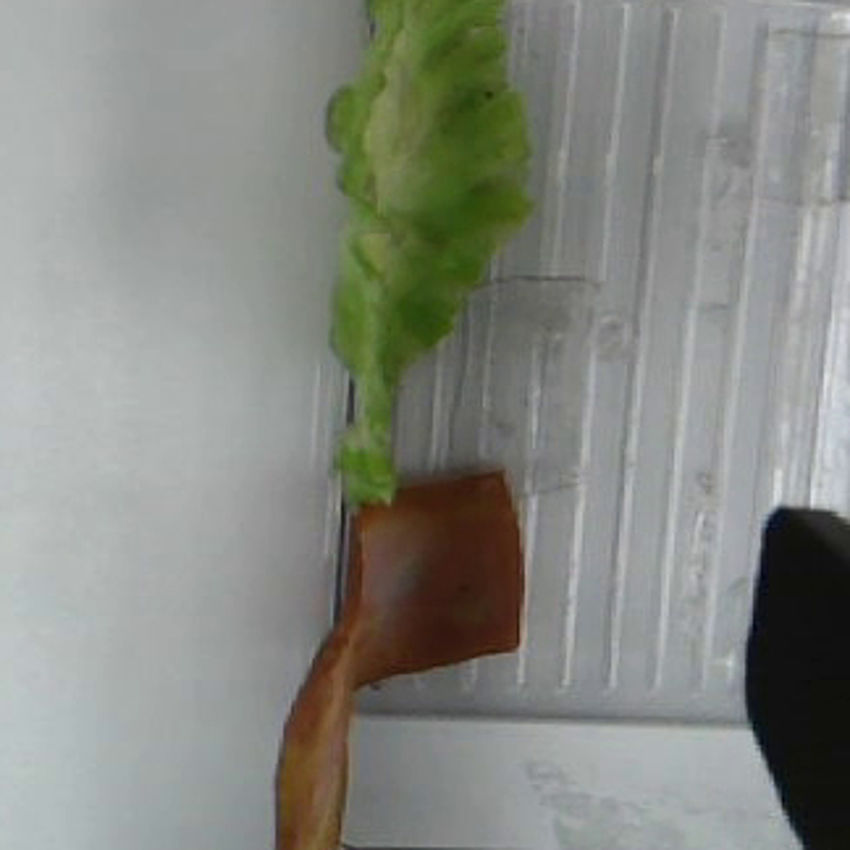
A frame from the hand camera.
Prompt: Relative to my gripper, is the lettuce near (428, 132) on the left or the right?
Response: right

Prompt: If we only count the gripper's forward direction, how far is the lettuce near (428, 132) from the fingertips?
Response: roughly 6.5 in

